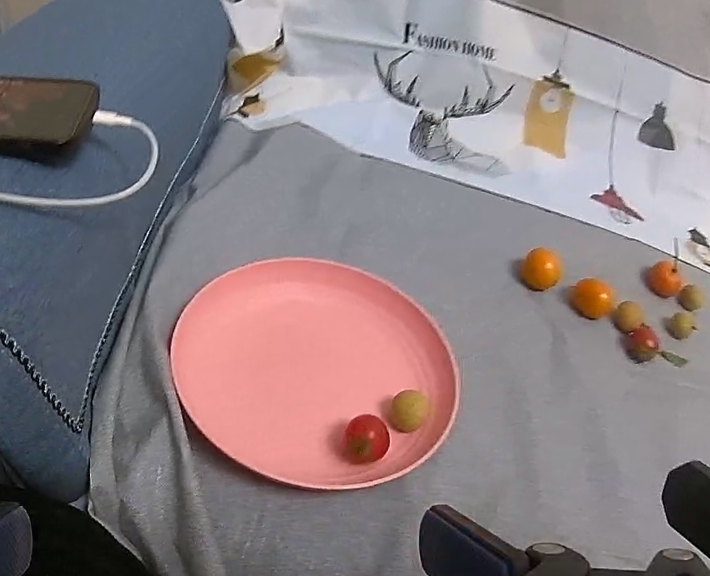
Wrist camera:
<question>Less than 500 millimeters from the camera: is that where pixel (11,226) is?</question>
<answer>yes</answer>
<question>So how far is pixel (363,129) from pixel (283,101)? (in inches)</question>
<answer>about 4.1 inches</answer>
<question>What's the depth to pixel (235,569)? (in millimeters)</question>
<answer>about 310 millimeters</answer>
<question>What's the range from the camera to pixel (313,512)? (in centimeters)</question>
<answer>about 34.7 centimeters</answer>
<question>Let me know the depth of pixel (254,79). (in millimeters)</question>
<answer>about 714 millimeters</answer>
